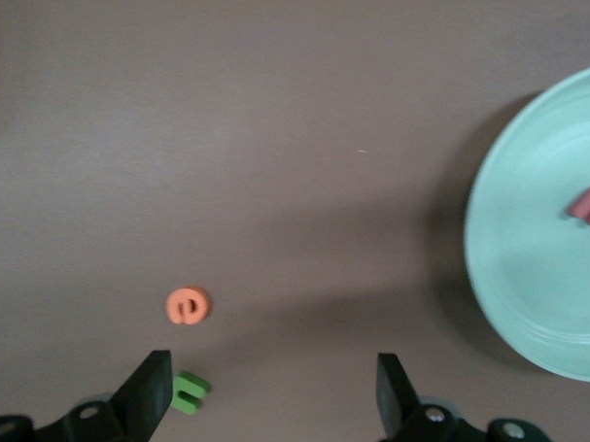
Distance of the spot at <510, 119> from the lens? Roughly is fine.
24cm.
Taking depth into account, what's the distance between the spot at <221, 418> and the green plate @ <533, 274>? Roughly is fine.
24cm.
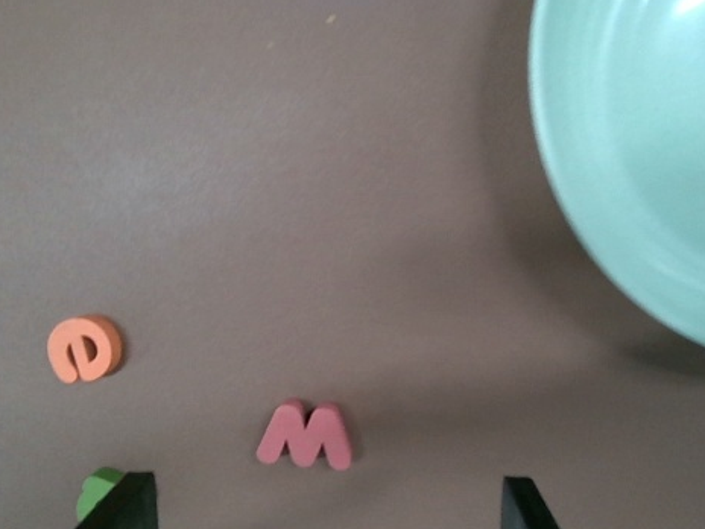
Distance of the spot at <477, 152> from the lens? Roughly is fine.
21cm.
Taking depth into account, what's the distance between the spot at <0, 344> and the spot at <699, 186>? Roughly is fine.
27cm.
